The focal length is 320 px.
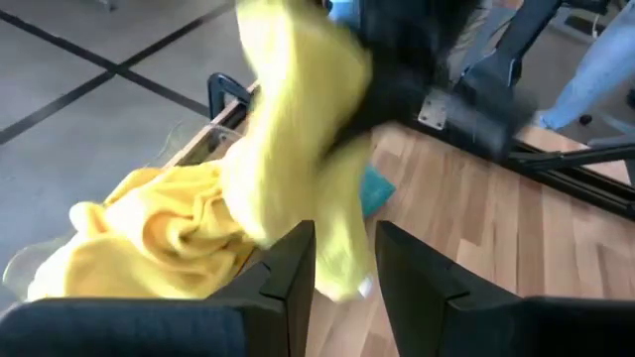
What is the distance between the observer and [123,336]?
3.5cm

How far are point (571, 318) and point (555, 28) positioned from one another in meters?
4.281

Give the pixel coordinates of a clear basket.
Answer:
(24, 263)

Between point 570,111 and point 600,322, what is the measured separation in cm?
235.0

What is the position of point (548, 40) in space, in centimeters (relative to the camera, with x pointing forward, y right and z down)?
(304.1, 218.6, -135.6)

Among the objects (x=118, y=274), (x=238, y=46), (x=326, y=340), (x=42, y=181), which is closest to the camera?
(x=118, y=274)

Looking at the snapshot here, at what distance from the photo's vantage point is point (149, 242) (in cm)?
27.3

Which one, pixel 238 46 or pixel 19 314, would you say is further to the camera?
pixel 238 46

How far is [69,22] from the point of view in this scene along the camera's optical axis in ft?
6.726

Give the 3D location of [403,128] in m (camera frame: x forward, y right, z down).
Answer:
(0.630, 0.164, -0.105)

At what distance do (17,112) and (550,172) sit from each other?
215.0cm

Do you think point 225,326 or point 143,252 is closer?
point 225,326

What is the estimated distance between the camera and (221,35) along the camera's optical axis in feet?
7.373

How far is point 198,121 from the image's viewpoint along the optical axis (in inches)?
67.25

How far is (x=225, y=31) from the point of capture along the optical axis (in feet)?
7.514

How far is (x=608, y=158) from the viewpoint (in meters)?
0.515

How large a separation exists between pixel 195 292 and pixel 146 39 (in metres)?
2.307

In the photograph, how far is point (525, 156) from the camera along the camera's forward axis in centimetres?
58.8
